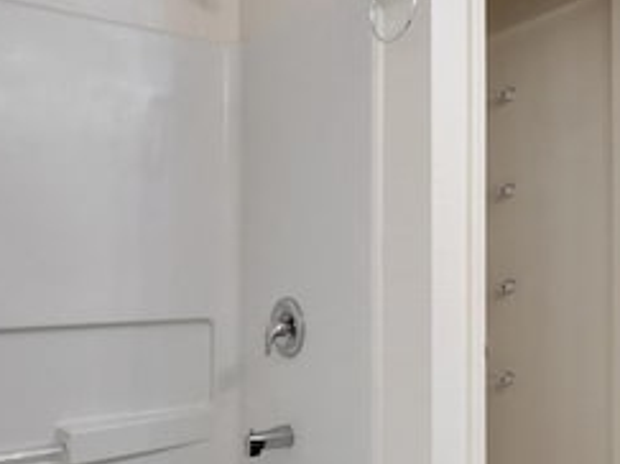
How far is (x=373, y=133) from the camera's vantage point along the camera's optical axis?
167cm

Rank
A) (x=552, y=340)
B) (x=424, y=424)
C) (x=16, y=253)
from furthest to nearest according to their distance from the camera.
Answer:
1. (x=552, y=340)
2. (x=16, y=253)
3. (x=424, y=424)

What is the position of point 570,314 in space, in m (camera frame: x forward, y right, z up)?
(2.32, 0.88, -0.28)

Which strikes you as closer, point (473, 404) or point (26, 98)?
point (473, 404)

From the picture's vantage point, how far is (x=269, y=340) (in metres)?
1.94

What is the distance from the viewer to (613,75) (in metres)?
2.13

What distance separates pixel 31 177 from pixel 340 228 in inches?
31.1

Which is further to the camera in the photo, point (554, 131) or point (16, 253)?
point (554, 131)

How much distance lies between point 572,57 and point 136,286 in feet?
5.09

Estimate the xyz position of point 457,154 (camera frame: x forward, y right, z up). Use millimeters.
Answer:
(1569, 333, 170)

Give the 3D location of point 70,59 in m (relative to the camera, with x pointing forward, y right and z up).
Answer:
(2.00, -0.60, 0.44)

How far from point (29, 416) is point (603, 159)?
1799 mm

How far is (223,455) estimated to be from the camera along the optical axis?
216 cm

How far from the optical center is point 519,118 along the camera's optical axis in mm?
2545

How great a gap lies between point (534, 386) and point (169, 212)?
4.48 feet

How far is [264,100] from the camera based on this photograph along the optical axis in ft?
6.94

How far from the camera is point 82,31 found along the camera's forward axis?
6.63 ft

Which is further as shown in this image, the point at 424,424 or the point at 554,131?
the point at 554,131

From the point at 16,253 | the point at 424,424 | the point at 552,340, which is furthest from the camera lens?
the point at 552,340

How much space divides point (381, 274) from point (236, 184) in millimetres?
739

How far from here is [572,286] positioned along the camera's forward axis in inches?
91.2

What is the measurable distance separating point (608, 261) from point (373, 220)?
3.13ft

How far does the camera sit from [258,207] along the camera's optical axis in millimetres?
2124
